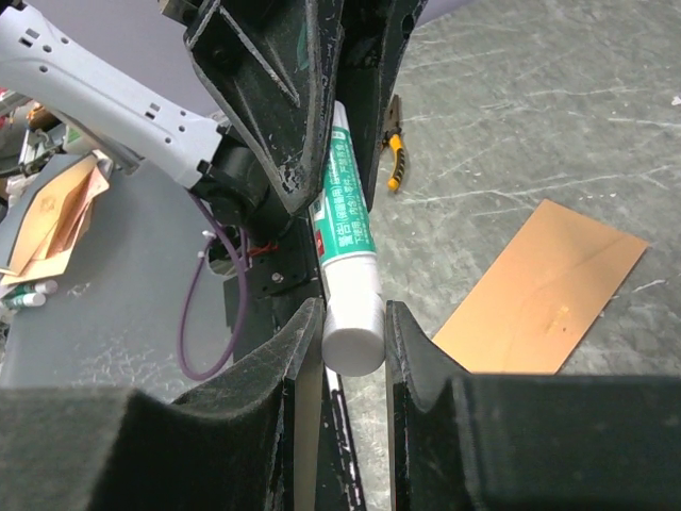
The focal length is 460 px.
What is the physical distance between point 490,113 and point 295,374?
21.43 inches

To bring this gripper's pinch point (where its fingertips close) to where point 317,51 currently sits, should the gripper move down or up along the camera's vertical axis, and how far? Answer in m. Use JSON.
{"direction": "up", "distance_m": 0.085}

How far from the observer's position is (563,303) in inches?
16.21

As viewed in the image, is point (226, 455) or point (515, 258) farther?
point (515, 258)

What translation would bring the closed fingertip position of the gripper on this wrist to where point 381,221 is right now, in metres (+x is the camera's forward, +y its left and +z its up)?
(0.398, -0.043, 0.058)

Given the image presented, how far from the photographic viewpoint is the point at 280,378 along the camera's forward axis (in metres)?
0.085

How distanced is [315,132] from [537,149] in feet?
1.409

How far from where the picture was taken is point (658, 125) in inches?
18.12

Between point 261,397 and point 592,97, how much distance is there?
56.9 cm

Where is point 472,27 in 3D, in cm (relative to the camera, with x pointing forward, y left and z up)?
(64.8, -19.1, 32.9)

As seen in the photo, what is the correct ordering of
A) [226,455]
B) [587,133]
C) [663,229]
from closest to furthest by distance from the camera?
[226,455] → [663,229] → [587,133]

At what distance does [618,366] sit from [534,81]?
361mm

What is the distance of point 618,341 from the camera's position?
0.381m

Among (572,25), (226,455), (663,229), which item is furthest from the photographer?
(572,25)

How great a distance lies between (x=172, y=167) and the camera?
475mm

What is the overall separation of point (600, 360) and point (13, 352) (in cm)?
77.4

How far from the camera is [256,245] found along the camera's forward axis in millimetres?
590

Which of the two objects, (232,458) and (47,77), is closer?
(232,458)

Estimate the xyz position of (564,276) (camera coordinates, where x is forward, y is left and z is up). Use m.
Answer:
(0.423, -0.213, -0.020)

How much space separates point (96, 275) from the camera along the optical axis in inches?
28.25

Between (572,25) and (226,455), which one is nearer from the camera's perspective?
(226,455)

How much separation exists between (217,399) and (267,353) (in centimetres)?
2.7

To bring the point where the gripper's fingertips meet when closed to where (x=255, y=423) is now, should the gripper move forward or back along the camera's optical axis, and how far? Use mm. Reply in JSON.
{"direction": "back", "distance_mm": 85}

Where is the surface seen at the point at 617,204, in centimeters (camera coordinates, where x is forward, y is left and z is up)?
(43.8, -27.7, 5.1)

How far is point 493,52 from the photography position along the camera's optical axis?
0.606 metres

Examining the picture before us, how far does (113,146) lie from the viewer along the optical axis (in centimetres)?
79.1

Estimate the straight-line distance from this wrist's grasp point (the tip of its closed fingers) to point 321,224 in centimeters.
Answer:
3.2
